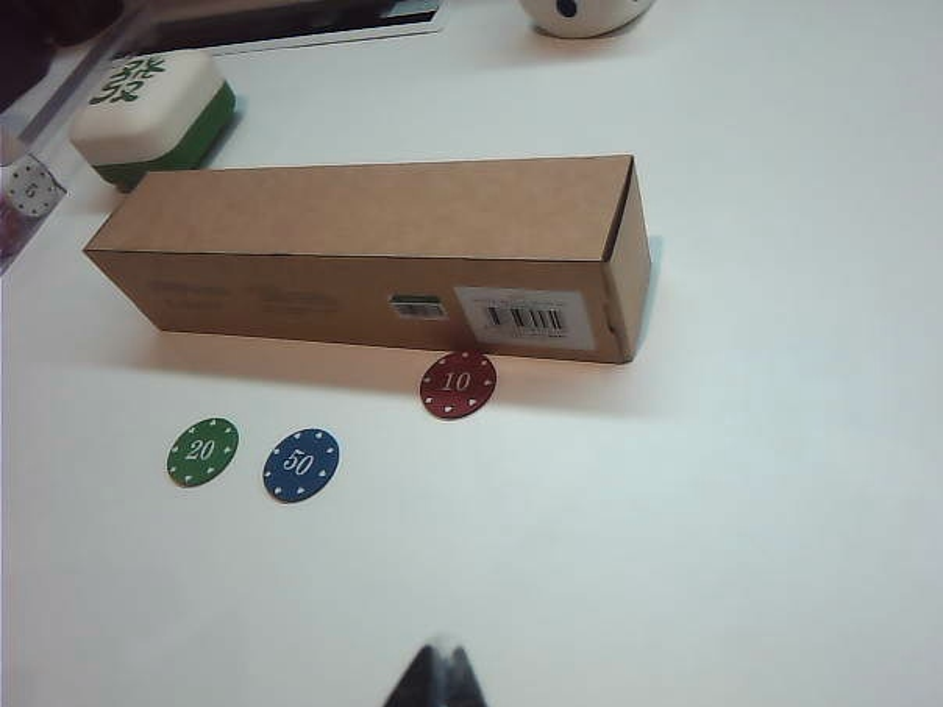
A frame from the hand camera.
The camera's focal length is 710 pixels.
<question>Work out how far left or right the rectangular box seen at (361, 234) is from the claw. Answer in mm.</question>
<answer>Looks like 64 millimetres left.</answer>
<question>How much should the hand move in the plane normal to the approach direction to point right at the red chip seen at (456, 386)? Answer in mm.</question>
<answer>It's 21 millimetres left and 105 millimetres down.</answer>
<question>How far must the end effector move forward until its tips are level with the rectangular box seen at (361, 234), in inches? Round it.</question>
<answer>Around 10 inches forward.</answer>
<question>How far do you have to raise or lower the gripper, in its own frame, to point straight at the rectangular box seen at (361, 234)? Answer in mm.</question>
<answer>The gripper should go 36 millimetres down.</answer>
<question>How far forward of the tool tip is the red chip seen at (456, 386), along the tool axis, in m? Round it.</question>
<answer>About 0.23 metres.</answer>
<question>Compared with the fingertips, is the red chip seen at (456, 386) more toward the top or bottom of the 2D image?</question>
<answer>The red chip seen at (456, 386) is closer to the top edge than the fingertips.</answer>
